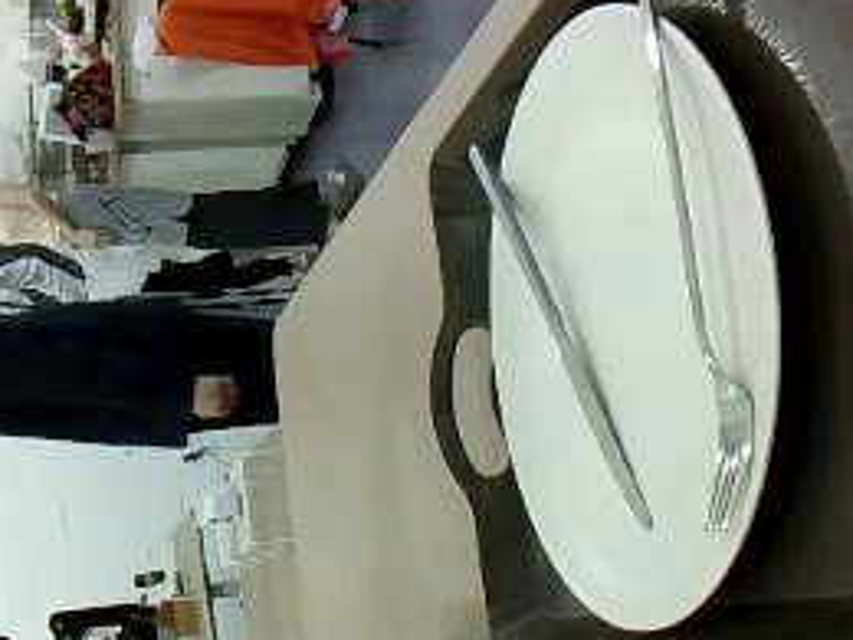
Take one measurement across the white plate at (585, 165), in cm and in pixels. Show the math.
Actual size: about 25.4 cm
Edges: (616, 4), (655, 627)
Size in pixels = sqrt((655 - 616)^2 + (627 - 4)^2) = 624 px
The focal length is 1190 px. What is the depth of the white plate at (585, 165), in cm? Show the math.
Depth = focal length * actual size / size in pixels = 1190 * 25.4 / 624 = 48.4 cm
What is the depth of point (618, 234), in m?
0.49
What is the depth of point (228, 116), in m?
4.13
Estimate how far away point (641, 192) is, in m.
0.47
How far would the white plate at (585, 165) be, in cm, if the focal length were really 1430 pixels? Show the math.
Depth = focal length * actual size / size in pixels = 1430 * 25.4 / 624 = 58.2 cm
